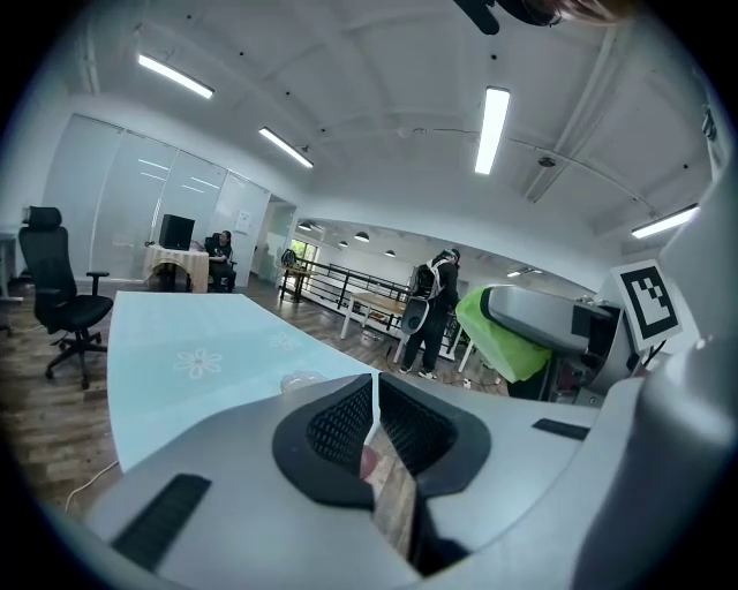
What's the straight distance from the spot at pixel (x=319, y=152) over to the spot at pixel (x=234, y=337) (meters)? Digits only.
4.37
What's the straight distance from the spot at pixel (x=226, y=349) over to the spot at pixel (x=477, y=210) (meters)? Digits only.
3.76
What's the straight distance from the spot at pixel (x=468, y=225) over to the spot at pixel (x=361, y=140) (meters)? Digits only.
2.64
